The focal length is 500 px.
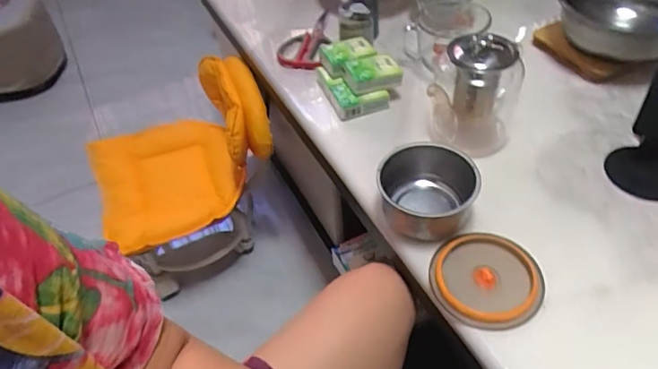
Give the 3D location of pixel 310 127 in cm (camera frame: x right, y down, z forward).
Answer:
(-2.7, -8.3, 72.4)

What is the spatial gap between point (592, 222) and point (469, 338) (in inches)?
8.29

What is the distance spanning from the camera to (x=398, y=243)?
57.5 cm

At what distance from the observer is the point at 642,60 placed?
69.7 cm

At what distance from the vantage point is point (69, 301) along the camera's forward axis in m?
0.244

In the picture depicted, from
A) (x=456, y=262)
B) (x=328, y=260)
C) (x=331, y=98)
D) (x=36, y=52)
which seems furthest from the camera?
(x=36, y=52)

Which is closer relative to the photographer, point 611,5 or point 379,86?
point 379,86

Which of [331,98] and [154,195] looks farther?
[154,195]

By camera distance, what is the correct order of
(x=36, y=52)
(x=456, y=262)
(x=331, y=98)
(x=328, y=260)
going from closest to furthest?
(x=456, y=262) < (x=331, y=98) < (x=328, y=260) < (x=36, y=52)

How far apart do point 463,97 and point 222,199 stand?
516mm

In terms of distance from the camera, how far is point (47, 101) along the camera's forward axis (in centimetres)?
154.8

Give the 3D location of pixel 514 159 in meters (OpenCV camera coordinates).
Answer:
(0.237, -0.032, 0.639)

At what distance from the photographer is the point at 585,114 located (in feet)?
2.275

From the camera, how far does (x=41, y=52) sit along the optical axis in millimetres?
1622

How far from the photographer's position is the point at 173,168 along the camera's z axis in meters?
1.029

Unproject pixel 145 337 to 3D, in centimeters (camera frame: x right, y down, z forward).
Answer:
(-10.8, 9.0, 29.3)

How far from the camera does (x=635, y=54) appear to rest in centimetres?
69.7

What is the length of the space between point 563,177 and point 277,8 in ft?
2.221

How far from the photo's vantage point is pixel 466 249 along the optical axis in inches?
21.63

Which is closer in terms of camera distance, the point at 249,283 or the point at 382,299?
the point at 382,299

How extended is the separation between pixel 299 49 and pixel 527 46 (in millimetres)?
375

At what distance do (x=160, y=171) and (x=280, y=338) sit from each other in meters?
0.611

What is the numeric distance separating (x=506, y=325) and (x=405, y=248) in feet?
0.438
